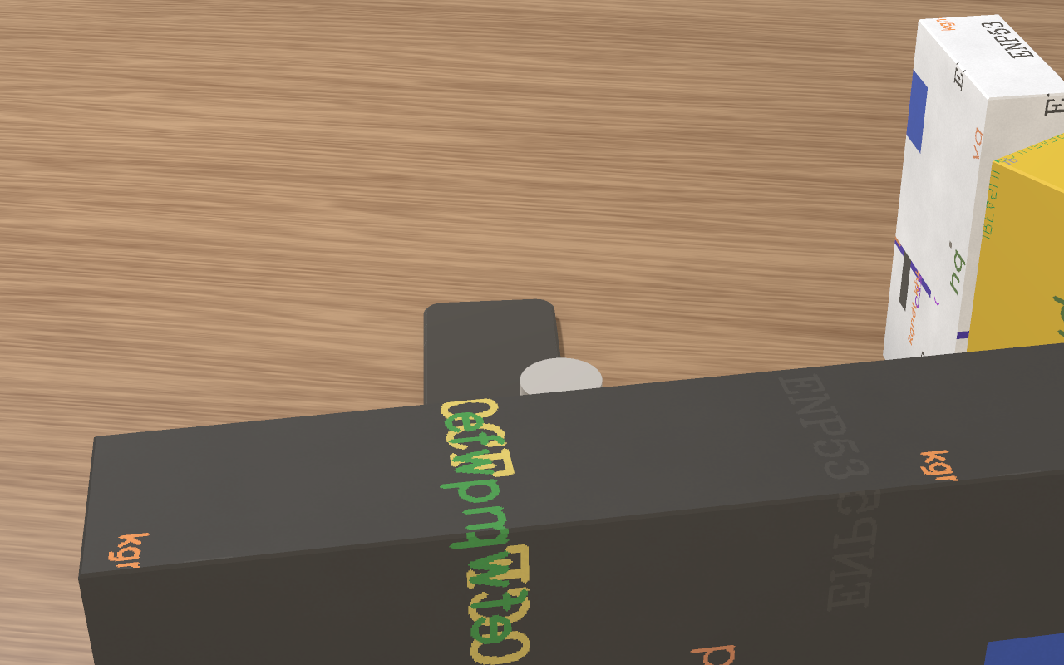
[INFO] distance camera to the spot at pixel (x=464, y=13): 129 cm.
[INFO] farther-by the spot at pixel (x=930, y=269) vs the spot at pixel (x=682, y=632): 35 cm.
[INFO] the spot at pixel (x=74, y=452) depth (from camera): 81 cm.
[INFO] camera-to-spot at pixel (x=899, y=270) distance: 83 cm.
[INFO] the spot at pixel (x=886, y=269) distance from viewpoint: 95 cm.
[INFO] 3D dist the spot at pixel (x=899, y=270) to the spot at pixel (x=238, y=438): 47 cm.
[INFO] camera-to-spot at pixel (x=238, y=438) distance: 45 cm.
